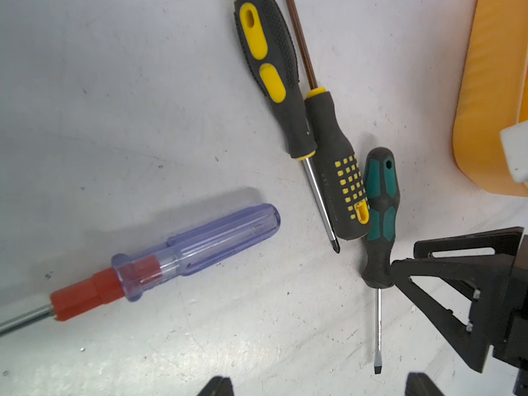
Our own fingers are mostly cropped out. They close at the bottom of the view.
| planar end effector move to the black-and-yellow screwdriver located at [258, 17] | Left: 0.024m and up: 0.106m. |
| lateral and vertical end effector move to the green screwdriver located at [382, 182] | Right: 0.053m and up: 0.016m. |
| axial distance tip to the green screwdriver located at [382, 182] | 0.133m. |
